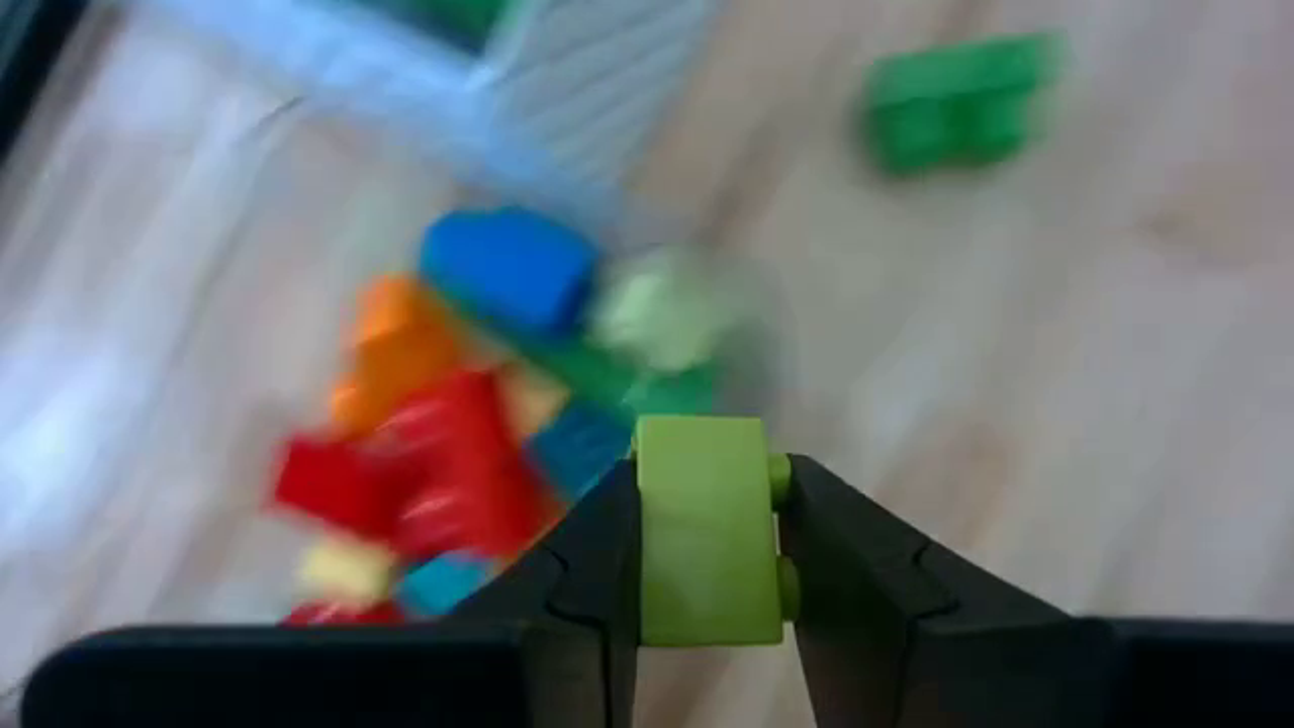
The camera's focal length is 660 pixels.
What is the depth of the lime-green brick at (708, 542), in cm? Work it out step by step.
True span ≈ 3.1 cm
Edges: (705, 417), (712, 644)
Span in pixels = sqrt((712 - 705)^2 + (644 - 417)^2) = 227 px
Distance from the camera = focal length * true span / span in pixels = 660 * 3.1 / 227 = 9.0 cm
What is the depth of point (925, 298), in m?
0.26
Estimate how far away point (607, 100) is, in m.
0.23
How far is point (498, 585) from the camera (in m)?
0.07
